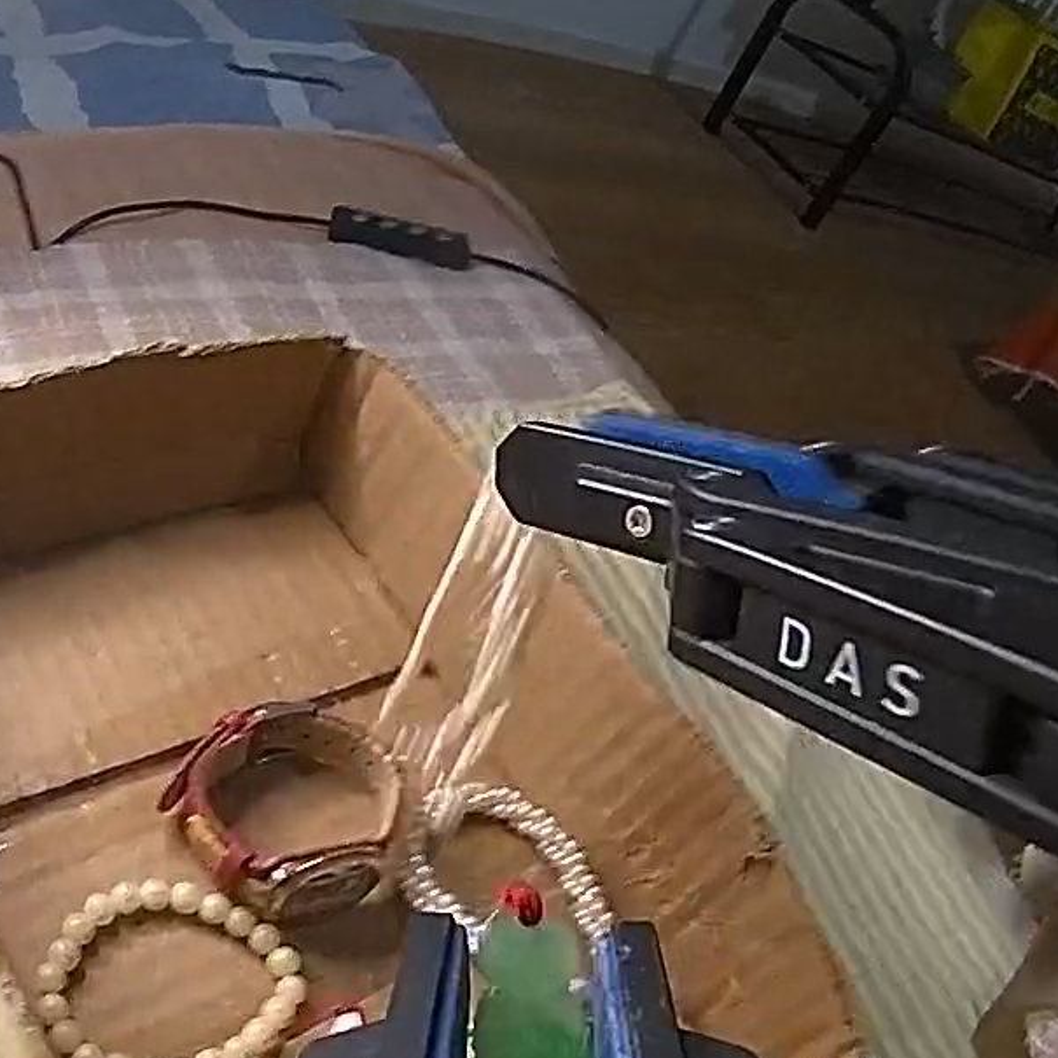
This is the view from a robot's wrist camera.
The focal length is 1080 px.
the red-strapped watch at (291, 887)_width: 60 mm
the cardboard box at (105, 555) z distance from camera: 308 mm
